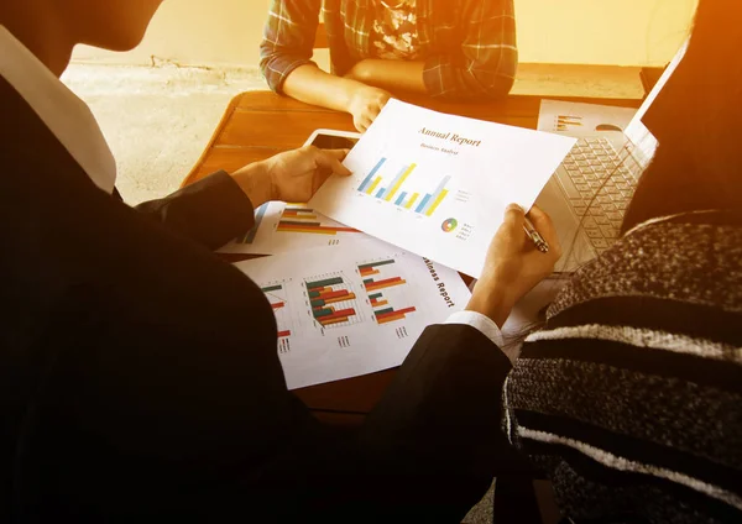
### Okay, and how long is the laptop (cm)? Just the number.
40.0

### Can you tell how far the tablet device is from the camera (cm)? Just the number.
113.6

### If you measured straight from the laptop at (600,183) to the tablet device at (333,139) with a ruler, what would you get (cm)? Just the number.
45.3

